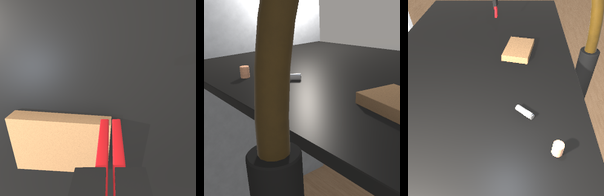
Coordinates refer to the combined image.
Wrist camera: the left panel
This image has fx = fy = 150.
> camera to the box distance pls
approximately 26.8 cm
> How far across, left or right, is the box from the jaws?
left 10.3 cm
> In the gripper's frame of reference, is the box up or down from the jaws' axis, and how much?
down 10.4 cm
